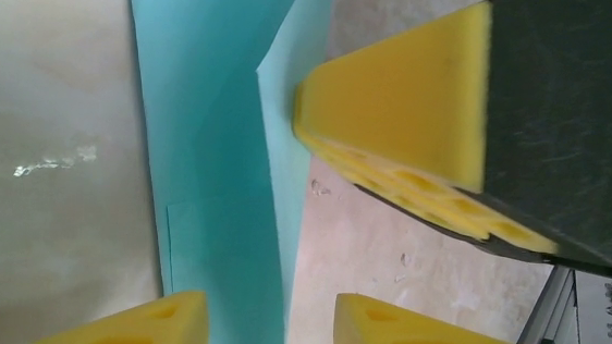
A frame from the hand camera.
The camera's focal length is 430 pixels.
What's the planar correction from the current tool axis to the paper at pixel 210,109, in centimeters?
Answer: 1.8 to the left / 2.9 up
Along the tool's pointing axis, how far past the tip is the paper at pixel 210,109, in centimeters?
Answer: 4.9
